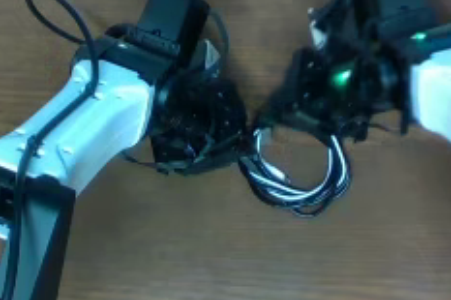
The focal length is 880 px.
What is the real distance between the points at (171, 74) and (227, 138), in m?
0.14
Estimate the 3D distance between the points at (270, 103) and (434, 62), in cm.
27.6
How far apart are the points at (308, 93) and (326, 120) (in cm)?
3.3
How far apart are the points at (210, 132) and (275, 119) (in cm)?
9.7
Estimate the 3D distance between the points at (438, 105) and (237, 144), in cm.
23.3
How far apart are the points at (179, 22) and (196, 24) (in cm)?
3.1
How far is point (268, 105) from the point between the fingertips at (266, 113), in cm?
1.2
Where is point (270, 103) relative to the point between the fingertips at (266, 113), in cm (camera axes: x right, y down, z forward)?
0.3, -0.9, -1.3
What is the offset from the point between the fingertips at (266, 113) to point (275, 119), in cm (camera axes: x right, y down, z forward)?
0.6, 0.9, -3.4
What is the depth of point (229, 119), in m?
0.84
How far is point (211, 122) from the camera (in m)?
0.83
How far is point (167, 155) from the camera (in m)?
0.87
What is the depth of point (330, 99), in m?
0.83
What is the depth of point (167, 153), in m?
0.87
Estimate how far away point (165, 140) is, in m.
0.82
